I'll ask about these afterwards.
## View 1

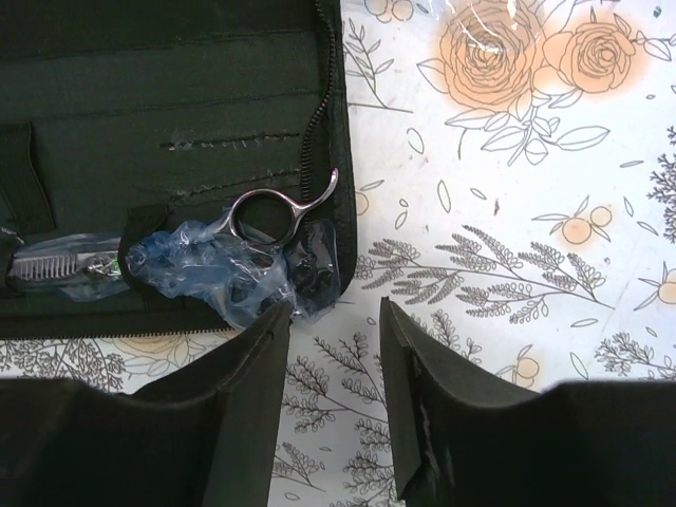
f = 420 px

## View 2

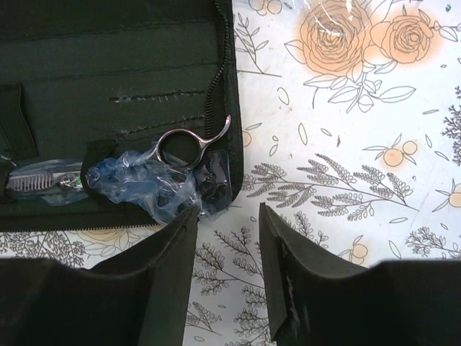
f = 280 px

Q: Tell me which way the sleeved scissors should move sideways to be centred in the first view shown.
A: Right.
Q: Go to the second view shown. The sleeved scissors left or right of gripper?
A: Left.
